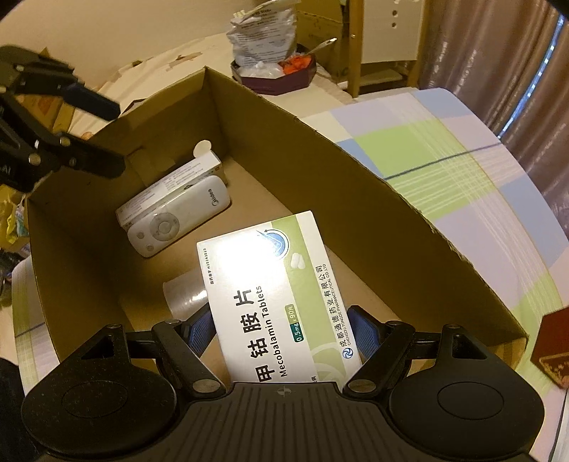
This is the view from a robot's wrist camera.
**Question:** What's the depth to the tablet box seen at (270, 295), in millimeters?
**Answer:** 118

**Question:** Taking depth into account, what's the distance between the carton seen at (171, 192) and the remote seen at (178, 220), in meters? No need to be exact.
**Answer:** 0.03

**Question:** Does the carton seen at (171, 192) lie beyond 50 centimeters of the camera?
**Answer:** No.

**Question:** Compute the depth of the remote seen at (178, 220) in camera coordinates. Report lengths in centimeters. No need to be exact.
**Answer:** 25

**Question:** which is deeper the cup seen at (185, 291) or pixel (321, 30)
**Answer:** pixel (321, 30)

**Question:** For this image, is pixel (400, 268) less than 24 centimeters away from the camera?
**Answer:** Yes.

